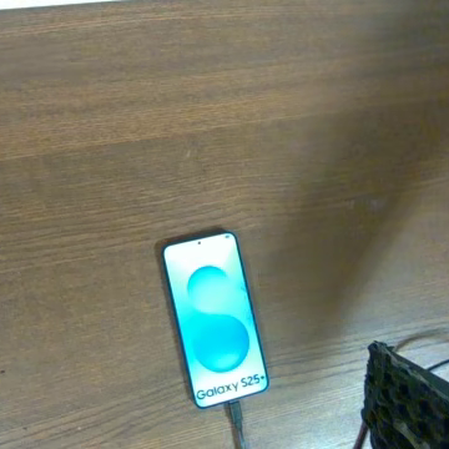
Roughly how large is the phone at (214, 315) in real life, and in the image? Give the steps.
Physical size ≈ 15.6 cm
Endpoints: (197, 239), (233, 399)
Size in pixels = √((233 − 197)² + (399 − 239)²) = 164 px
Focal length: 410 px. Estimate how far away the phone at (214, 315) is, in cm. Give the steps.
Depth = focal length × physical size ÷ size in pixels = 410 × 15.6 ÷ 164 = 39.0 cm
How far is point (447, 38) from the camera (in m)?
0.48
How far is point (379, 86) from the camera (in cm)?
45.6
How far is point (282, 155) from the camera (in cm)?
42.6
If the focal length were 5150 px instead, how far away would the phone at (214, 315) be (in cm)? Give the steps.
Depth = focal length × physical size ÷ size in pixels = 5150 × 15.6 ÷ 164 = 489.9 cm
